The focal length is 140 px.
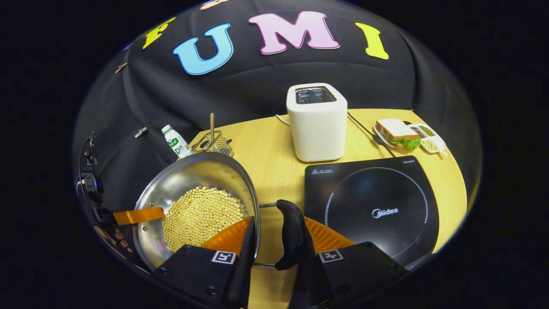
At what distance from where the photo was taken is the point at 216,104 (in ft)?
2.138

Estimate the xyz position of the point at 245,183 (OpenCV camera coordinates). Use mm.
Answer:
(-36, 36, 164)

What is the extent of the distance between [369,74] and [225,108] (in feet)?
2.746

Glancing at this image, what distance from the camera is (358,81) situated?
0.507m

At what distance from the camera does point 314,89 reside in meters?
0.332

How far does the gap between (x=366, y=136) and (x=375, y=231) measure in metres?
0.333

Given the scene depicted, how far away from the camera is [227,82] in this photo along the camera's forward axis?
566mm

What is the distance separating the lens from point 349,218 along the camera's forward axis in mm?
183

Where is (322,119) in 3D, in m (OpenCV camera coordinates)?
(0.093, -0.086, 0.252)

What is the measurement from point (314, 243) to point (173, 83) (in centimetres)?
91.3

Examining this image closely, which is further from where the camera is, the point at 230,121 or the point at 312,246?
the point at 230,121

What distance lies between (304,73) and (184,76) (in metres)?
0.633

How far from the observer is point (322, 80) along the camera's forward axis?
21.47 inches

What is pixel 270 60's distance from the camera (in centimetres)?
48.4

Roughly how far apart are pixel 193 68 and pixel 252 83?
354 millimetres

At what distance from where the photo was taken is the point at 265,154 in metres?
0.432

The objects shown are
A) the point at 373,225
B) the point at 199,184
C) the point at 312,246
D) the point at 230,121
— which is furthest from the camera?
the point at 230,121

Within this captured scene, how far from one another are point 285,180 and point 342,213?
17.6cm

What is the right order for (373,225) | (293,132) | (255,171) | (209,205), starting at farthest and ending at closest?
1. (255,171)
2. (293,132)
3. (209,205)
4. (373,225)

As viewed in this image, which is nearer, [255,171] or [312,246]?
[312,246]

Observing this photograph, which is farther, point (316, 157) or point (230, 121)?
point (230, 121)

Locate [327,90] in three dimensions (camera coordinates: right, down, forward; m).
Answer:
(0.140, -0.207, 0.310)

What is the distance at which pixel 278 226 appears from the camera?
0.234 metres
